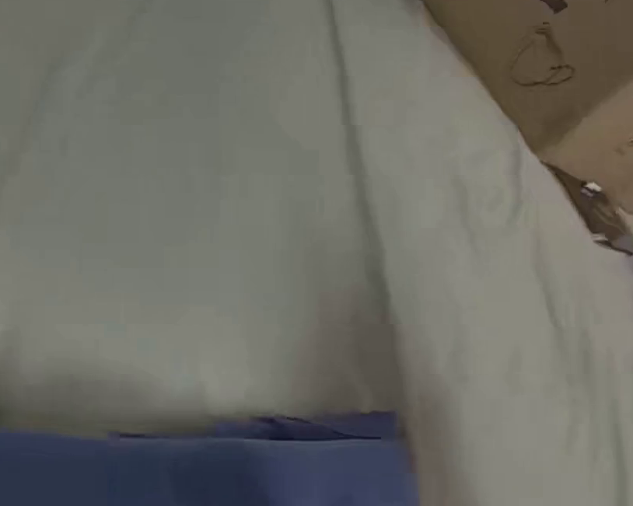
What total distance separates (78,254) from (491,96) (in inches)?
28.49

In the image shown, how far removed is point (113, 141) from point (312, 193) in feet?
0.465

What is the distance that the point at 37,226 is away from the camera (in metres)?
0.214

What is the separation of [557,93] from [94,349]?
2.441 feet

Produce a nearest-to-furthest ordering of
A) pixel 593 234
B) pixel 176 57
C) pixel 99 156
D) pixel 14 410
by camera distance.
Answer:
pixel 14 410 → pixel 99 156 → pixel 176 57 → pixel 593 234

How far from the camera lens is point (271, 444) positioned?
168 mm

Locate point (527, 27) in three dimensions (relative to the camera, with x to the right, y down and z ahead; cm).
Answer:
(35.9, -43.8, 70.2)

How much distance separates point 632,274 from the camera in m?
0.631

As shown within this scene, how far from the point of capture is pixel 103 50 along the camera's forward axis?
0.325 meters

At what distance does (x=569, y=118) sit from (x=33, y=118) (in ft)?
2.299

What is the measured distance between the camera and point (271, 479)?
157 millimetres

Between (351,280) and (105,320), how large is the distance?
154mm

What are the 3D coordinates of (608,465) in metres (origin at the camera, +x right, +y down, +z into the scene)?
(0.267, 0.180, 0.308)

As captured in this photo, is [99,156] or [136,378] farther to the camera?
[99,156]

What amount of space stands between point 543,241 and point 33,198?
49.6cm

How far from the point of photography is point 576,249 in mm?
531

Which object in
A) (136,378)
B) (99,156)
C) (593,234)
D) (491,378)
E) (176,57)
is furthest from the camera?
(593,234)

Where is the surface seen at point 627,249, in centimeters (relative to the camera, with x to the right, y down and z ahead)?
(55.2, -3.8, 67.5)

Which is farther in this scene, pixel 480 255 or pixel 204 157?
pixel 480 255

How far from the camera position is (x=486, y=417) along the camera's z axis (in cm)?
27.1

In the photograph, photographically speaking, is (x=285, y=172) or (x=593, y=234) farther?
(x=593, y=234)

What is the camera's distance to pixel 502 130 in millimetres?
642

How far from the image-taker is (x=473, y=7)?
32.13 inches
